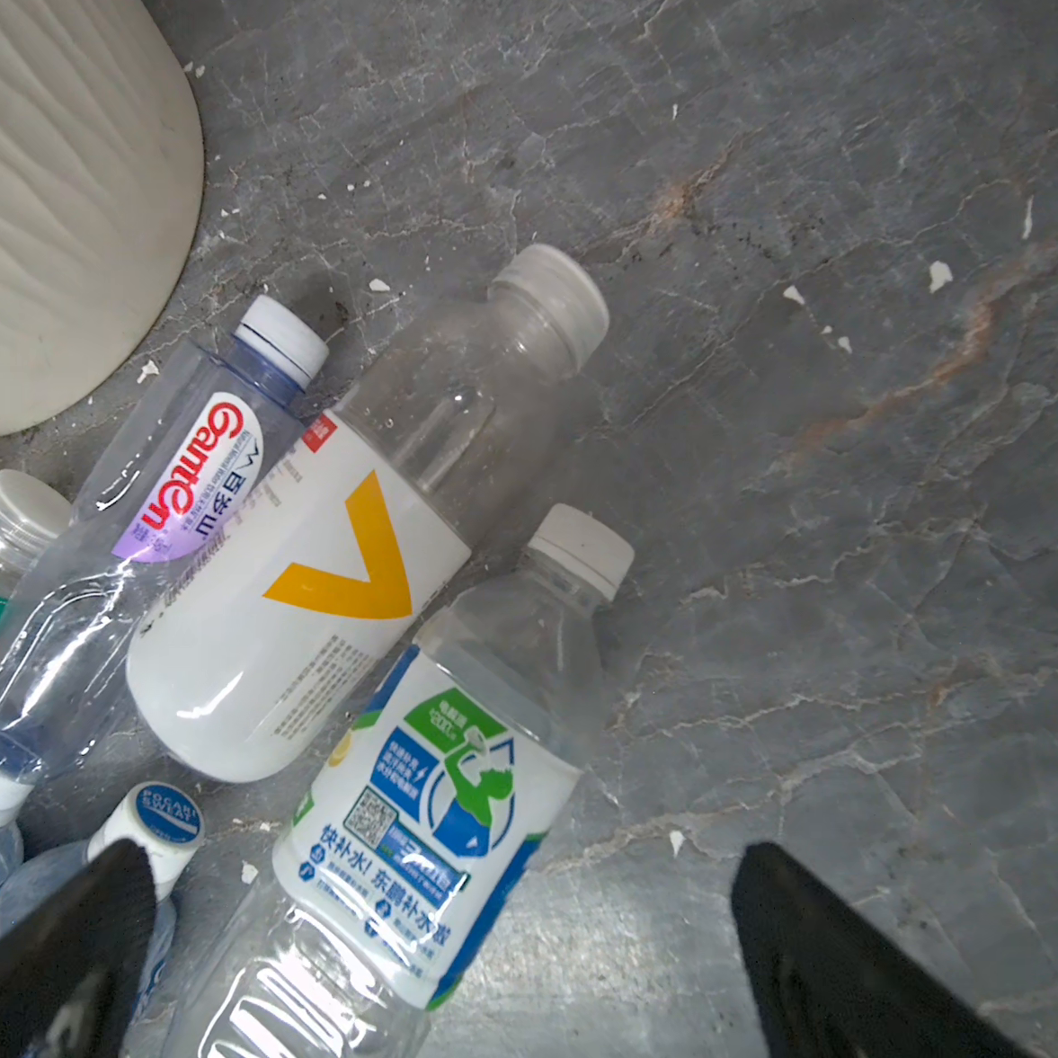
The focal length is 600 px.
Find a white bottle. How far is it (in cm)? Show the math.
Location: (445, 782)
Endpoints: (329, 758), (518, 878)
Span in pixels = √((518 − 329)² + (878 − 758)²) = 224 px
Physical span ≈ 5.9 cm
Depth = focal length × physical span ÷ span in pixels = 600 × 5.9 ÷ 224 = 15.8 cm
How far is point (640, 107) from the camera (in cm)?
24.4
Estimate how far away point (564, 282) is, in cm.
19.2
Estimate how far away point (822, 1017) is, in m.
0.081
